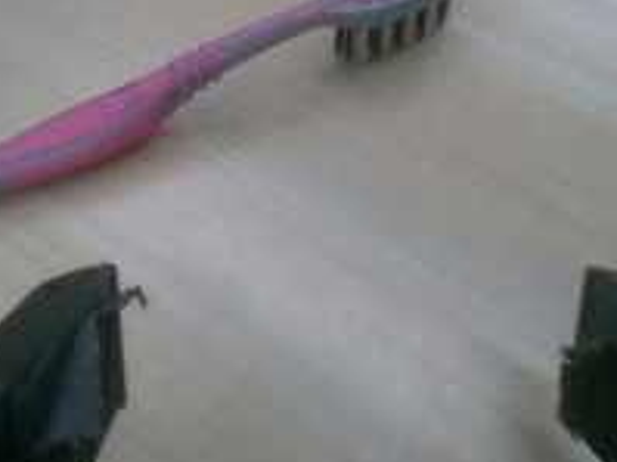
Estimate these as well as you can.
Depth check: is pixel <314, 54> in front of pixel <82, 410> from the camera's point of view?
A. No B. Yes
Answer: A
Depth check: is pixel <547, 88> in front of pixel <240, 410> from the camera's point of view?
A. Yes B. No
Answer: B
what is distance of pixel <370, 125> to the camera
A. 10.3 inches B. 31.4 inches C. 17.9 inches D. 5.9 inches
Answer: D
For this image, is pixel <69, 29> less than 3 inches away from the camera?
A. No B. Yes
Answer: A
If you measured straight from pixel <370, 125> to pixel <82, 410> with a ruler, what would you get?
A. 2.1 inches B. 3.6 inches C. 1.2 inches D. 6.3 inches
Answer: B
